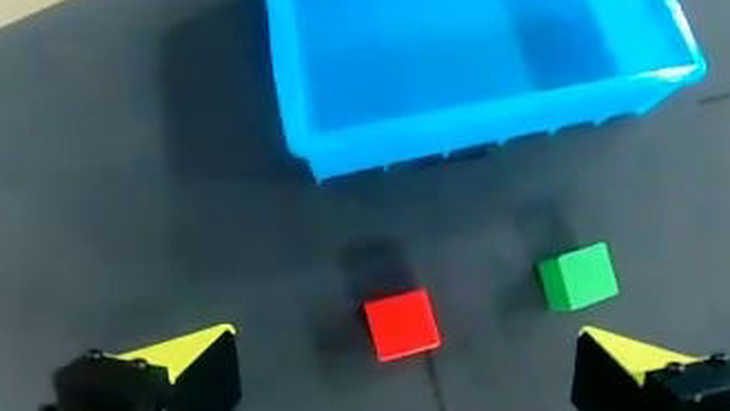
Trimming a strip off just one side edge, which side, left or right, would you crop to cut out the green cube at x=578, y=276 but keep the red cube at x=400, y=321? right
Should a rope on the green cube at x=578, y=276 be pulled rightwards to centre it in the frame? no
